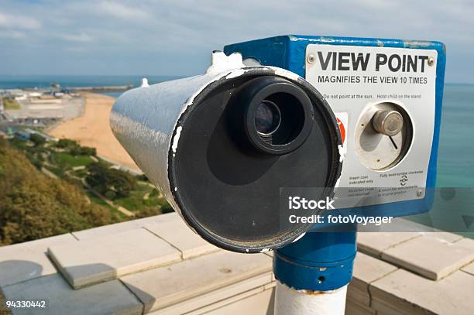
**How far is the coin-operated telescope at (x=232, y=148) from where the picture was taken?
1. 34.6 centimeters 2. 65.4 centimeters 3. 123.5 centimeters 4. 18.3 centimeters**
2

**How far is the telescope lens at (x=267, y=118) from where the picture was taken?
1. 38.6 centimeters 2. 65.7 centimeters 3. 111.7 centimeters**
2

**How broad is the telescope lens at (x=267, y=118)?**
2.7 centimeters.

